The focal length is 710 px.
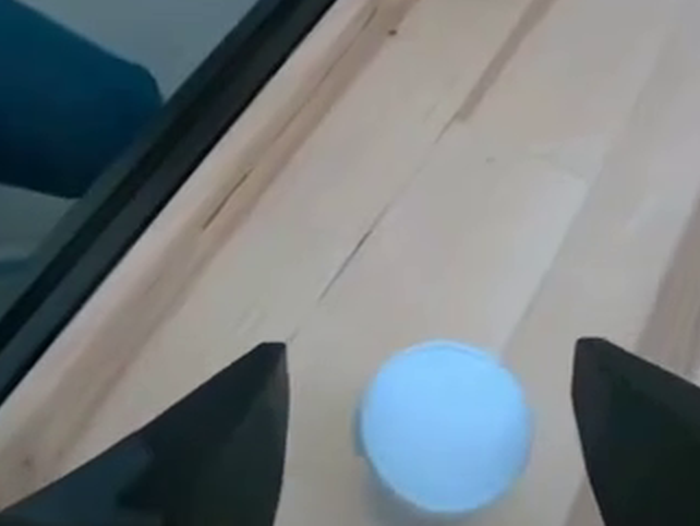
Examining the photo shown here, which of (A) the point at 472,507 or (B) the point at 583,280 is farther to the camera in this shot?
(B) the point at 583,280

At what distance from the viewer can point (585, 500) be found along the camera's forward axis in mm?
160

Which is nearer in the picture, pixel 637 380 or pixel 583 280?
pixel 637 380

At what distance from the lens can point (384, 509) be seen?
159mm

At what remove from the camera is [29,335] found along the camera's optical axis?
17.7 cm

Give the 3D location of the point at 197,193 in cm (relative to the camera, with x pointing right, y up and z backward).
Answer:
(-4.3, 1.9, -19.6)

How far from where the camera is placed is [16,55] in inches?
23.65

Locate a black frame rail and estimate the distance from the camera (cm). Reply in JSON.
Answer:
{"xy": [147, 177], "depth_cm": 19.8}

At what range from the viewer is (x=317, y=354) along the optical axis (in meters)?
0.175

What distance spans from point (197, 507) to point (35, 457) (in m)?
0.113

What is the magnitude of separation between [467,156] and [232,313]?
0.261 feet

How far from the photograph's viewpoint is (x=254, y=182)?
0.198 meters

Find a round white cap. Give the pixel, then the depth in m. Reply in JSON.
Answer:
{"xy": [445, 426], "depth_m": 0.106}

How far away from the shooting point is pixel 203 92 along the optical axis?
0.689 ft

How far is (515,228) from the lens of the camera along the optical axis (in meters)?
0.191

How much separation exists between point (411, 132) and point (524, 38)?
52mm

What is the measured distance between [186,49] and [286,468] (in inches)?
43.44

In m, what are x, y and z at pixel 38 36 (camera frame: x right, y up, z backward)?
(-0.279, 0.203, -0.622)

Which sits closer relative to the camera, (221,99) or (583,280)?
(583,280)
